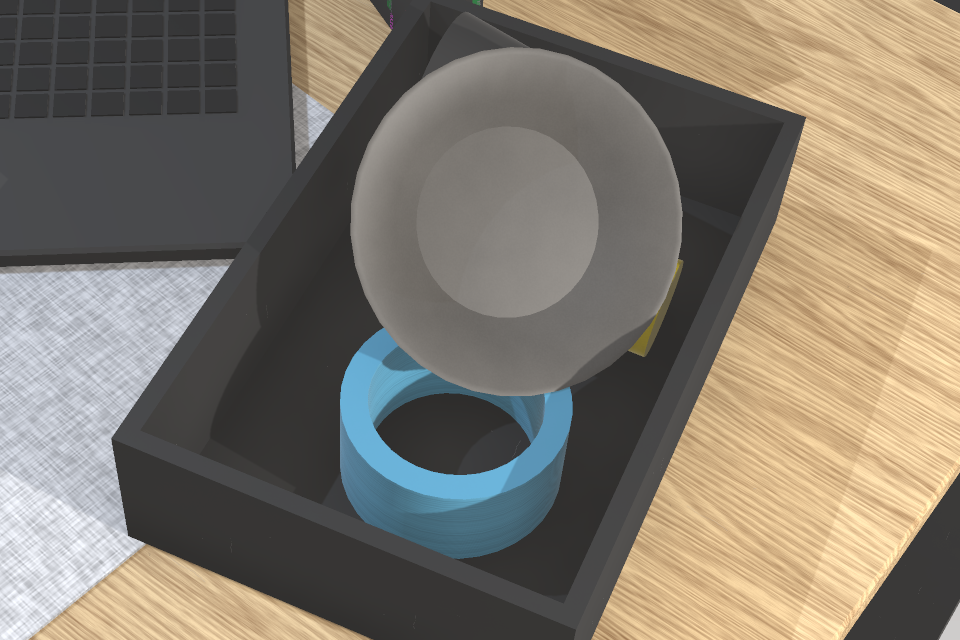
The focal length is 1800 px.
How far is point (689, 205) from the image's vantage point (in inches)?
35.93

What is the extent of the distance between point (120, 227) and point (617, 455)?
0.263 metres

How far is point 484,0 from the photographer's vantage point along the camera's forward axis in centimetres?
100.4

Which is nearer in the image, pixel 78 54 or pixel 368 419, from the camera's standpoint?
pixel 368 419

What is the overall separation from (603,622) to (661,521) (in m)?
0.058

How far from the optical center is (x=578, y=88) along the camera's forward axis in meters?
0.775

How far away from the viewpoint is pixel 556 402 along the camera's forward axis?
77.3 cm

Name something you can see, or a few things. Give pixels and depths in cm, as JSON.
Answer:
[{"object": "plate", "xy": [516, 221], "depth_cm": 78.4}]

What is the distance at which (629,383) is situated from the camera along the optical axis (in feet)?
2.762

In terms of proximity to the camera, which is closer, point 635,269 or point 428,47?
point 635,269

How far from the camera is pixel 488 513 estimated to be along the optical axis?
0.753 meters

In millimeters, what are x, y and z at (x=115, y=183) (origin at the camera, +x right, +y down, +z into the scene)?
(-179, -67, 886)

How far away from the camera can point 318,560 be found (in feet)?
2.374

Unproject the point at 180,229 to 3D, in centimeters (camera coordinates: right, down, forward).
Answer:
(-14.4, -4.4, 87.0)

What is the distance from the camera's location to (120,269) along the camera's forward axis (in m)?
0.868

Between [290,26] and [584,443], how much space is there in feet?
1.014

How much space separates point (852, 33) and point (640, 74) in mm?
196
